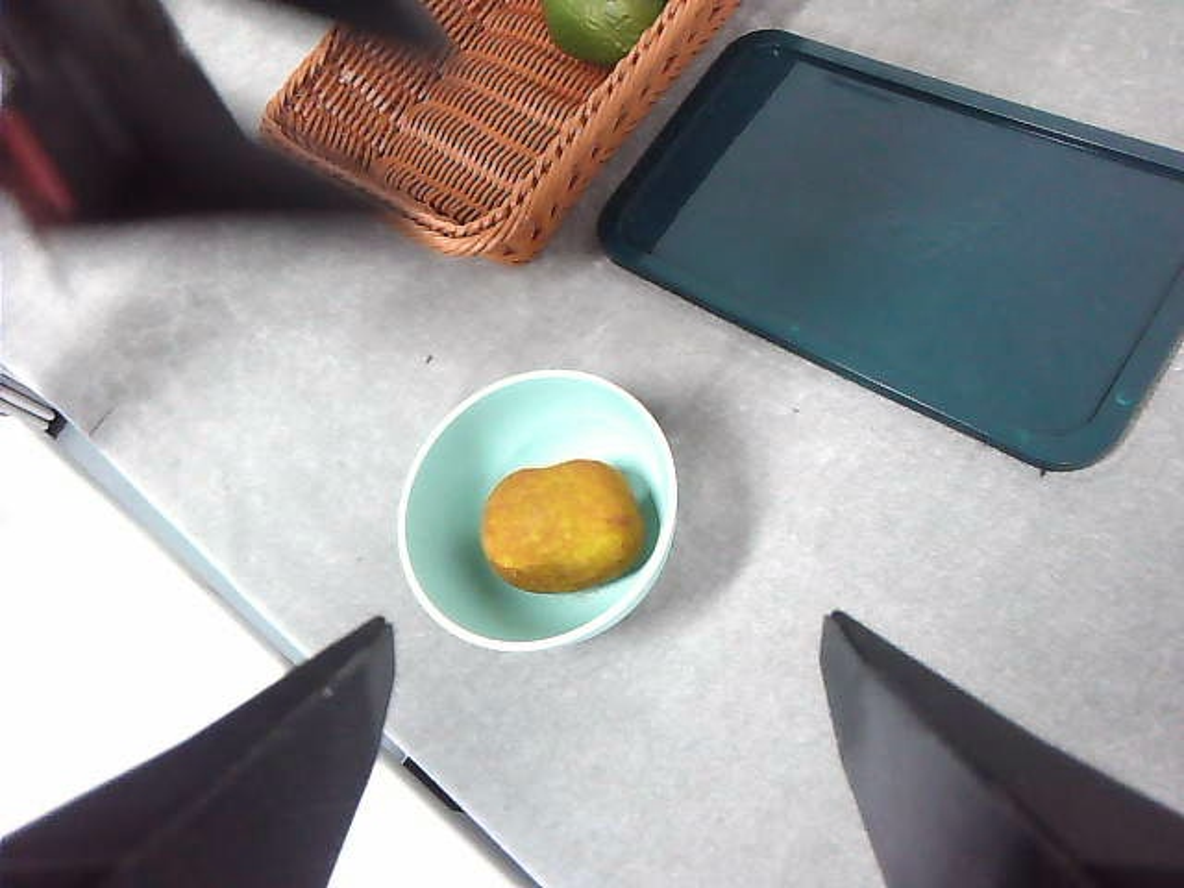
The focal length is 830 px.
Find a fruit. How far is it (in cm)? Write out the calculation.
Location: (563, 526)
Opposite edges: (480, 542), (642, 513)
Size in pixels = √((642 − 480)² + (542 − 513)²) = 165 px
Real size ≈ 7.0 cm
Distance = focal length × real size ÷ size in pixels = 830 × 7.0 ÷ 165 = 35.2 cm
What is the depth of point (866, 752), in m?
0.104
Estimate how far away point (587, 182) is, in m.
0.462
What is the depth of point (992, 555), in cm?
33.6
